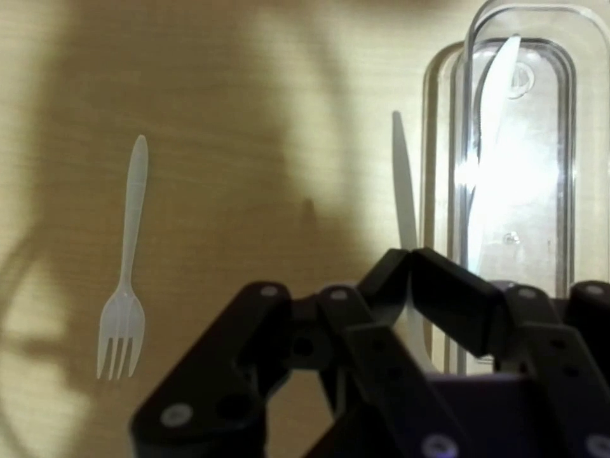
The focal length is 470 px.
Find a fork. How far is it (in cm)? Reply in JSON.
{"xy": [124, 303], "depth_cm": 28.9}
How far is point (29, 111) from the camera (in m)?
0.30
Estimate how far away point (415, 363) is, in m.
0.09
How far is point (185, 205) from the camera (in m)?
0.29
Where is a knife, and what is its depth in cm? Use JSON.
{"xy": [405, 191], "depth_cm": 28.7}
